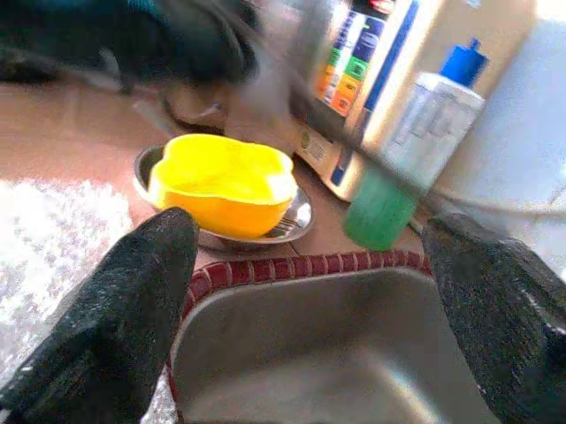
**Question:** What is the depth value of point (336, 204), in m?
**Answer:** About 0.420 m.

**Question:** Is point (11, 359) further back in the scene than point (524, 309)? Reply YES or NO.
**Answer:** YES

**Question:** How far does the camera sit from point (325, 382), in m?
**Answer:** 0.393 m or so.

